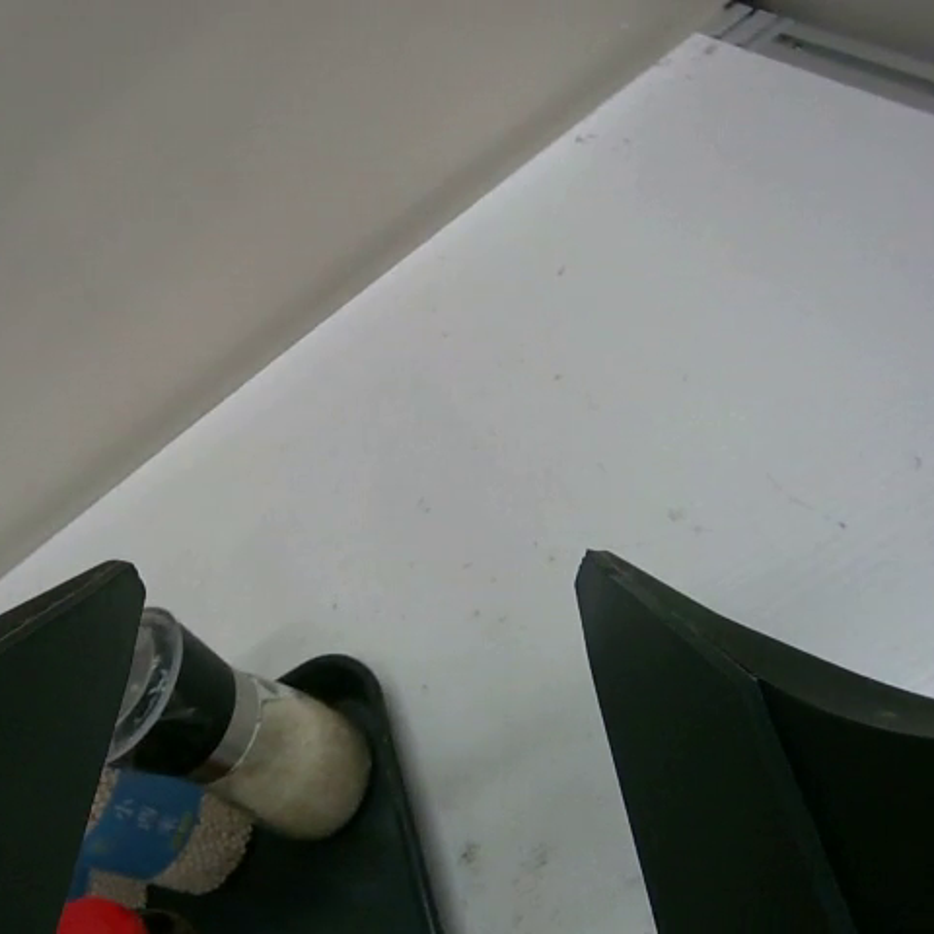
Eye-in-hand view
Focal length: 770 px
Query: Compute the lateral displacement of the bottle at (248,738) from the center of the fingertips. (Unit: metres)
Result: It comes to 0.049m left.
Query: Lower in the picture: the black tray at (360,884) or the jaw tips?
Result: The black tray at (360,884) is lower in the picture.
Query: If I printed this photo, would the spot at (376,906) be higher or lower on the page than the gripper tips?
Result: The spot at (376,906) is lower in the photo.
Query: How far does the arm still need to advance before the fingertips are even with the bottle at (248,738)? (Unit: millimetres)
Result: 36mm forward.
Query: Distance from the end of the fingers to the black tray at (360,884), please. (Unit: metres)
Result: Estimated at 0.244m.
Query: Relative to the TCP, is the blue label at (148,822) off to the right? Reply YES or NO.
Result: NO.
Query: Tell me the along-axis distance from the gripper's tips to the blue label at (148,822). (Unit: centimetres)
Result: 1.7cm more.
